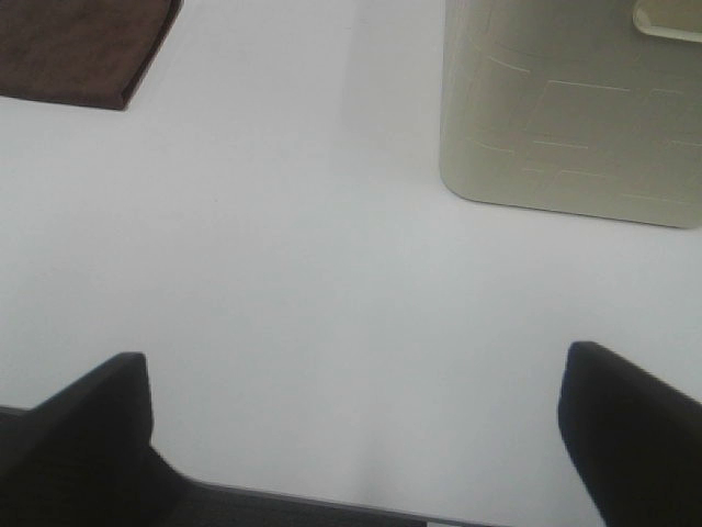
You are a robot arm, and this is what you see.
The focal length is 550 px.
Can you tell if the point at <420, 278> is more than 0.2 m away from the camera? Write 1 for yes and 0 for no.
1

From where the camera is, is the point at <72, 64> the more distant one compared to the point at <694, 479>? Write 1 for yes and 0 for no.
1

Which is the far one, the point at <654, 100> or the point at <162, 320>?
The point at <162, 320>.

